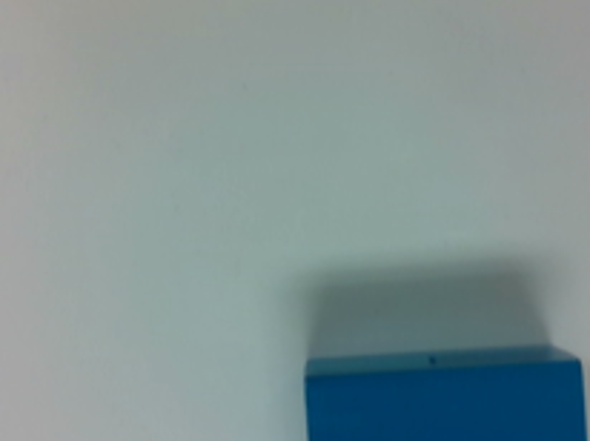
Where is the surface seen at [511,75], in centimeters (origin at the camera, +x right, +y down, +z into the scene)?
(6.0, -4.0, 24.7)

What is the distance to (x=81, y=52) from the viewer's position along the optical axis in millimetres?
250

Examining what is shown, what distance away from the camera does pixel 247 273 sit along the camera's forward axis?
24.9cm

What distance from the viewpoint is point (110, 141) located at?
0.250 metres

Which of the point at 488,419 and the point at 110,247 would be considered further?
the point at 110,247

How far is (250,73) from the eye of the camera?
249 mm

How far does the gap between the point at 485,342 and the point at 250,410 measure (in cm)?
7.0

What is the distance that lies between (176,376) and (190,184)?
5.5 cm

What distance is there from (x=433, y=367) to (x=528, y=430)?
0.091ft

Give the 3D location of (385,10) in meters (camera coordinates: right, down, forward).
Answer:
(0.025, -0.059, 0.248)

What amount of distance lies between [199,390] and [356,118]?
0.090 metres

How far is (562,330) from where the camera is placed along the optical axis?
0.247 m

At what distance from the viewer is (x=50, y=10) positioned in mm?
251

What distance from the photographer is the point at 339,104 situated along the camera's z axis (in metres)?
0.249

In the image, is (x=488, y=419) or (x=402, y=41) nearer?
(x=488, y=419)

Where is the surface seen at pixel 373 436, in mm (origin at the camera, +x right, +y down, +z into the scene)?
(20, 54, 219)

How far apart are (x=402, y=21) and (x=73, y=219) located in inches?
4.26

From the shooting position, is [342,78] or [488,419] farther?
[342,78]

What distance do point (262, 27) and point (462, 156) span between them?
67mm

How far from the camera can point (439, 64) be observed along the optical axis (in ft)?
0.813

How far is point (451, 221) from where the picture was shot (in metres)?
0.248
